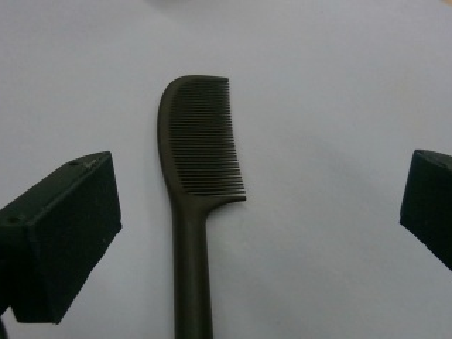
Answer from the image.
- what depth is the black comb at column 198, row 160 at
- Roughly 0.202 m.
